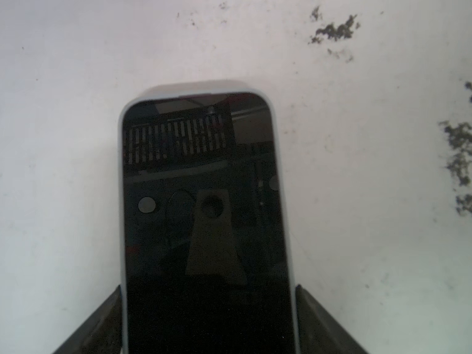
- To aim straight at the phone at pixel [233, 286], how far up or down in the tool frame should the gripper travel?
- 14 millimetres up
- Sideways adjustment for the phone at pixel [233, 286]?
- 9 millimetres to the right
